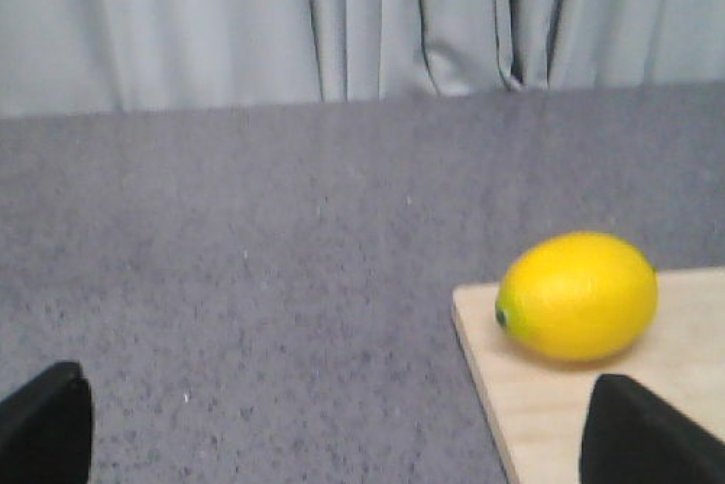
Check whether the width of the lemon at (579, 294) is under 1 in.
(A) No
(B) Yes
A
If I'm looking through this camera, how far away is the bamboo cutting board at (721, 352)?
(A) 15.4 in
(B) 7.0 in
A
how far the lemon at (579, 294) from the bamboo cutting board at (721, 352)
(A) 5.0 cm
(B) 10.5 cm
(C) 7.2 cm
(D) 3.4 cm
B
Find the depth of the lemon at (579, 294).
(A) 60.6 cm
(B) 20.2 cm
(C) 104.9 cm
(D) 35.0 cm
D
